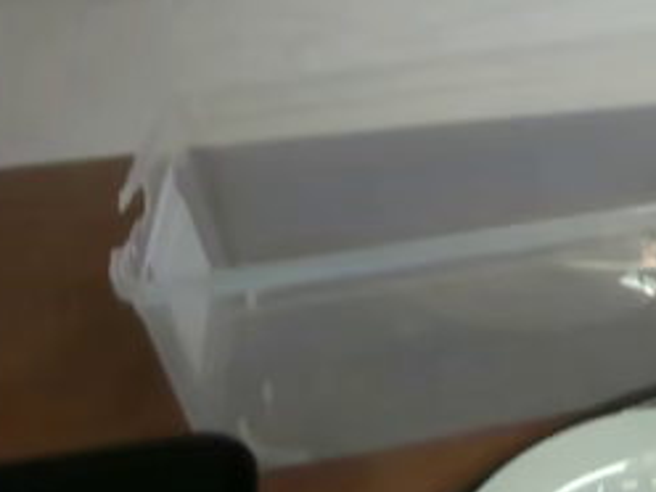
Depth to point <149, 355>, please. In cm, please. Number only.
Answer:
43.2
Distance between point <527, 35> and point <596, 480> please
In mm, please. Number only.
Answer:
370
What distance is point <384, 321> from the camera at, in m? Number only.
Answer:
0.329
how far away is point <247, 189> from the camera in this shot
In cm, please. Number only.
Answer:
46.8
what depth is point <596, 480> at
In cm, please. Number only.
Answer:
29.1
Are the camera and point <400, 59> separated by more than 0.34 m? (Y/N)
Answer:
Y
